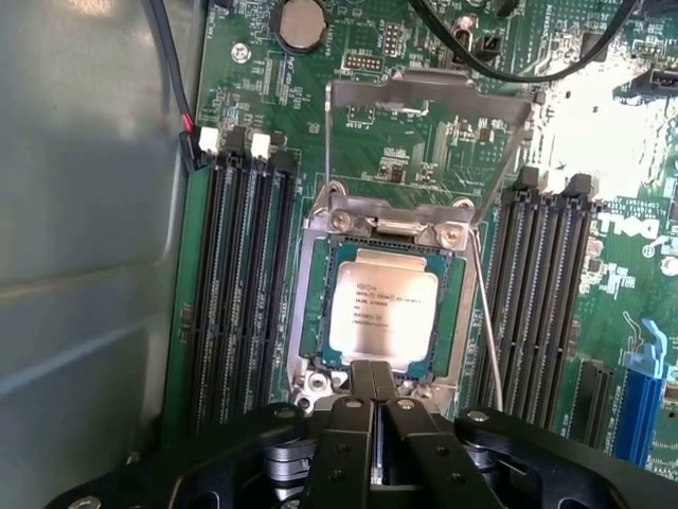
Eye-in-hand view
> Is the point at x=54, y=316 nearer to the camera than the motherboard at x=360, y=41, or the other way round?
The point at x=54, y=316.
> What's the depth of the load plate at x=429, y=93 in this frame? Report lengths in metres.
0.118 metres.
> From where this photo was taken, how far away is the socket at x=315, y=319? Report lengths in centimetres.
18.5 centimetres.
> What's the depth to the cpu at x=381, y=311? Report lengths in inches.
7.0 inches.
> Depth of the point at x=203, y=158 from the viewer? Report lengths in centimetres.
16.9 centimetres.
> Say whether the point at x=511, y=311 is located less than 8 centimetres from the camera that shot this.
No.
